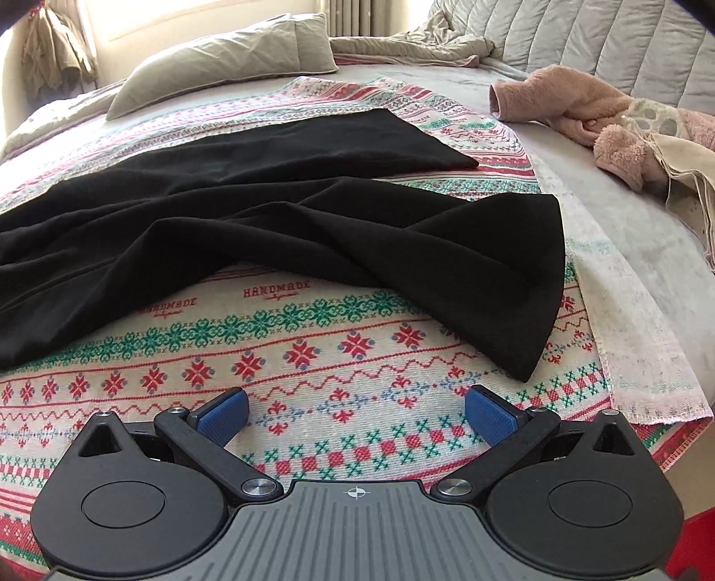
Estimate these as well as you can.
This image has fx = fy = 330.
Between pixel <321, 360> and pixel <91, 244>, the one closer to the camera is pixel <321, 360>.
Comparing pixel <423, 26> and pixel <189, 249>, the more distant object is pixel <423, 26>.
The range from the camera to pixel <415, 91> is 52 cm.
